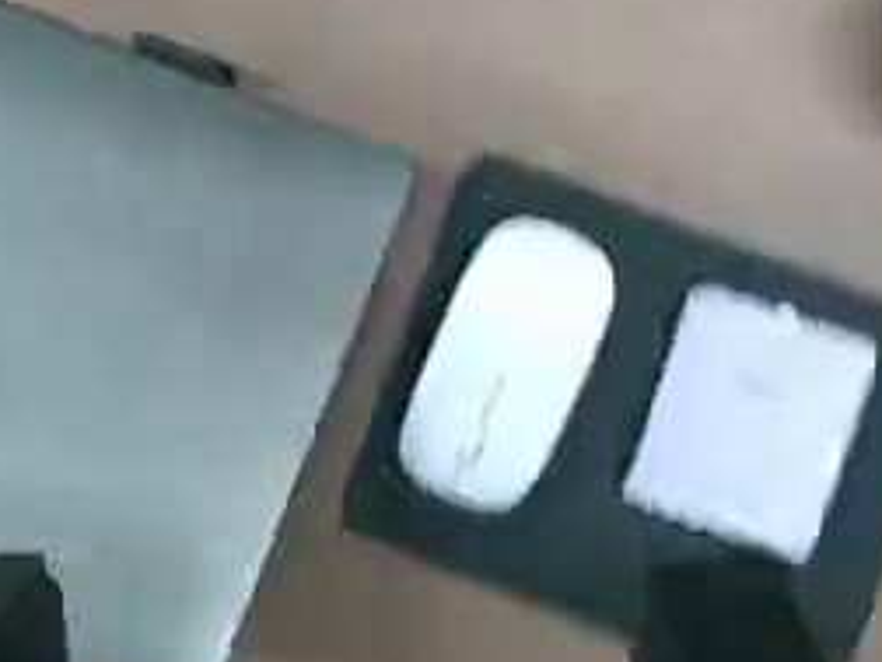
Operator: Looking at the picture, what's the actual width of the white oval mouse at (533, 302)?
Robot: 5.6cm.
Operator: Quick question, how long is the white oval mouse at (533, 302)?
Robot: 10.8cm.
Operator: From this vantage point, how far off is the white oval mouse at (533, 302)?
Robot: 49.8cm.
